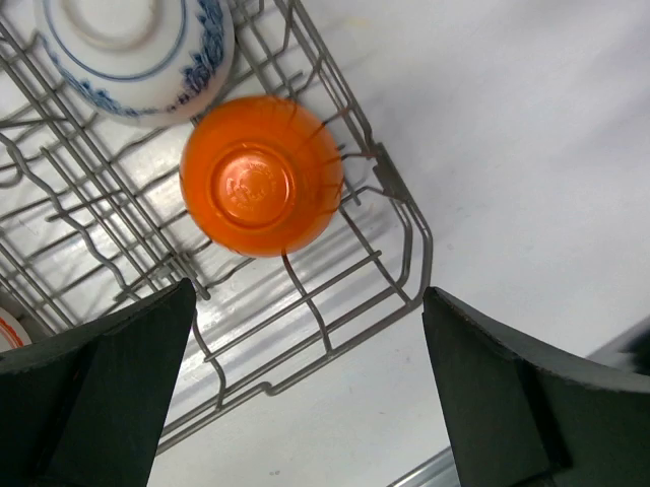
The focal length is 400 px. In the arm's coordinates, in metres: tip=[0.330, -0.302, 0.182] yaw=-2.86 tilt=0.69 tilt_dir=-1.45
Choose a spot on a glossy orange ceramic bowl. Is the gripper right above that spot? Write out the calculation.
Glossy orange ceramic bowl: pixel (262, 175)
Going straight down, the gripper lands at: (292, 238)
Error right in the picture ≈ -0.018 m
Error up in the picture ≈ 0.042 m
Picture right, in the arm's axes = (cos(yaw), sin(yaw)) = (cos(-2.86), sin(-2.86)) = (-0.961, -0.278)
Picture up, in the arm's axes = (-sin(yaw), cos(yaw)) = (0.278, -0.961)
Move = error right × picture right + error up × picture up = -0.018 × (-0.961, -0.278) + 0.042 × (0.278, -0.961) = (0.029, -0.035) m
New position = tip + move = (0.330, -0.302) + (0.029, -0.035) = (0.359, -0.337) m
Distance to move = √(0.029² + (-0.035)²) = 0.045 m
Lined up (within 0.02 m)? 0.045 ≥ 0.02, so no
